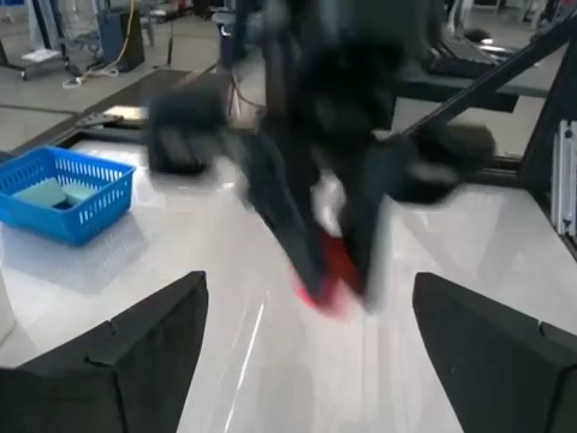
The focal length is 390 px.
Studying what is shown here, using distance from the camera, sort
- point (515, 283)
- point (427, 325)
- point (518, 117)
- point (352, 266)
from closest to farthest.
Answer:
1. point (427, 325)
2. point (352, 266)
3. point (515, 283)
4. point (518, 117)

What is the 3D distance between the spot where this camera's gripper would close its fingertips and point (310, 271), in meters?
0.077

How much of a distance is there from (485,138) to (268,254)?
261 millimetres

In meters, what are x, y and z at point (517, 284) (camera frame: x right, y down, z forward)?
(0.237, 0.070, 0.406)

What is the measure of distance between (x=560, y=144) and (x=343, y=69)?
0.463m

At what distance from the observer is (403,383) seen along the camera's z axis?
0.306 metres

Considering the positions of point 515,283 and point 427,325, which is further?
point 515,283

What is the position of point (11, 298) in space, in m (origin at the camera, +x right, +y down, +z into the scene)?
(-0.265, 0.079, 0.360)

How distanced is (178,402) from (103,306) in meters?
0.317

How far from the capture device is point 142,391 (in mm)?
65

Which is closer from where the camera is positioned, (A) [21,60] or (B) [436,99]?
(B) [436,99]

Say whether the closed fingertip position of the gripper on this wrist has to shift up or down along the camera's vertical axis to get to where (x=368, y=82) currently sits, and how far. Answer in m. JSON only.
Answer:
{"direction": "up", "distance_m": 0.087}

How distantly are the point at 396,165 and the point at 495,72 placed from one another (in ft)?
1.348

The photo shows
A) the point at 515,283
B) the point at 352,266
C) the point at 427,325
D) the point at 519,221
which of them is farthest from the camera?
the point at 519,221

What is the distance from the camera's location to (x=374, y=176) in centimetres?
20.2

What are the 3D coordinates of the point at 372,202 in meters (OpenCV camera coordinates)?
(0.043, -0.007, 0.201)

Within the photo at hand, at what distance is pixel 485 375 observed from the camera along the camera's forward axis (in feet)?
0.252

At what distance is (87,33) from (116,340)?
485.8 cm

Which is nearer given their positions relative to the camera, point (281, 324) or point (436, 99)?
point (281, 324)

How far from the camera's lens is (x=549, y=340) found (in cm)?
6.7

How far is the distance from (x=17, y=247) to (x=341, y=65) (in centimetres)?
41.8

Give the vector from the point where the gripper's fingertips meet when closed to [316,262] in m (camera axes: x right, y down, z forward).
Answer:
(0.006, 0.002, 0.077)

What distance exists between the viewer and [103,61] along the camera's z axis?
3.770 metres

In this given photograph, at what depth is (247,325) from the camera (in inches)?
13.65

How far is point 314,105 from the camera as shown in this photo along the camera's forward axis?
7.76 inches

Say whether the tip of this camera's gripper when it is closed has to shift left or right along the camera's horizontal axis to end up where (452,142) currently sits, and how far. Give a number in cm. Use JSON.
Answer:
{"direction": "right", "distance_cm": 8.1}

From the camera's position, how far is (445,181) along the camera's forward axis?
0.760 ft
